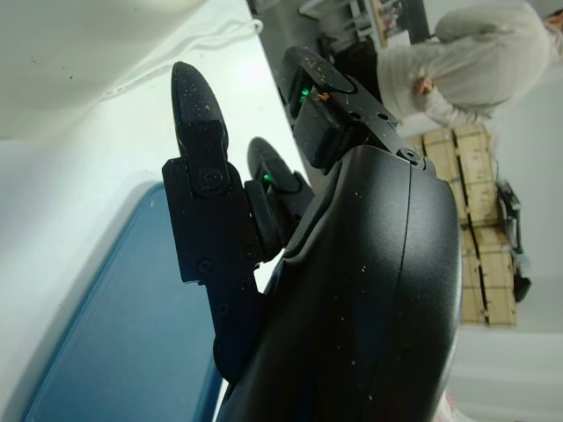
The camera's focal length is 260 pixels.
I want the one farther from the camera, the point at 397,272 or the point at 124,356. The point at 124,356
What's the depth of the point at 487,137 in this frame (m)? Around 2.931 meters
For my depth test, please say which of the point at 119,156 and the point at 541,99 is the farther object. The point at 541,99
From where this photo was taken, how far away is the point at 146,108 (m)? Around 0.275 meters
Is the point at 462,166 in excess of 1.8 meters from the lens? Yep
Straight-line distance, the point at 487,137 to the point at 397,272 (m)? Around 3.817 meters
